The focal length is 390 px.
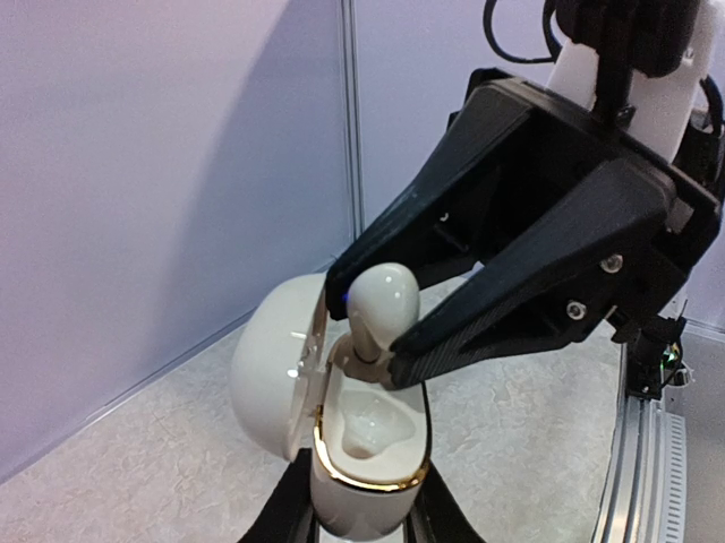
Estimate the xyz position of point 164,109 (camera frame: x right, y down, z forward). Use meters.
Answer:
(-0.324, -0.262, 0.552)

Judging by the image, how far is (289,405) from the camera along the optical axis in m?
0.068

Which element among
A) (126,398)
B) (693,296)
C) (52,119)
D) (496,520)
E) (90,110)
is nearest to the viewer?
(496,520)

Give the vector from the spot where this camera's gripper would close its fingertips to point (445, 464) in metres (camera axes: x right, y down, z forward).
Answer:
(0.113, 0.208, 0.361)

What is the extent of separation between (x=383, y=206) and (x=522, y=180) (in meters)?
0.928

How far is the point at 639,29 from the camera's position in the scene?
6.4 centimetres

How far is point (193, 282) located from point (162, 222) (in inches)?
5.33

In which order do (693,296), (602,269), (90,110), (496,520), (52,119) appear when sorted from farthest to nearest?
(693,296) > (90,110) > (52,119) > (496,520) > (602,269)

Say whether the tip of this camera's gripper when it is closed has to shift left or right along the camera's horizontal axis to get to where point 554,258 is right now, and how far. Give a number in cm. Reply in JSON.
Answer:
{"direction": "right", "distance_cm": 4.2}

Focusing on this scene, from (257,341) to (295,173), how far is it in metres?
0.819

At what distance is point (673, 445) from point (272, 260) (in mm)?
851

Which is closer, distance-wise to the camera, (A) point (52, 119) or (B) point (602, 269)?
(B) point (602, 269)

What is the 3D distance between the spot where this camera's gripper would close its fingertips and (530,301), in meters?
0.073

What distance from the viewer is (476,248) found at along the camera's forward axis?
13.0 cm

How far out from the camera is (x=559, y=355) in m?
0.621

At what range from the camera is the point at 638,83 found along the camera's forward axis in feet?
0.295

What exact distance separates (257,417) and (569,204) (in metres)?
0.084

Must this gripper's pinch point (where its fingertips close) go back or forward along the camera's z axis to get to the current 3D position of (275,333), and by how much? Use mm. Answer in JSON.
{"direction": "back", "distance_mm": 17}

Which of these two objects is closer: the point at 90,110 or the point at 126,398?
the point at 90,110

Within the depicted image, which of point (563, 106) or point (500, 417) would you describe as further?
point (500, 417)

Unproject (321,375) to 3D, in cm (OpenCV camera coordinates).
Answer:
(-0.8, 2.3, 8.0)

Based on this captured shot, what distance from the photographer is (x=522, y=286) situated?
3.08 inches

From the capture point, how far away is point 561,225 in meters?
0.080

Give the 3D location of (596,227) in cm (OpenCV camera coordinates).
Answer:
(5.5, -0.9, 7.7)

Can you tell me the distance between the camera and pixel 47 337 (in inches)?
17.79

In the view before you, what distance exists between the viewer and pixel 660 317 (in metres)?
0.486

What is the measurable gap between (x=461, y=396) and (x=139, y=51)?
748 mm
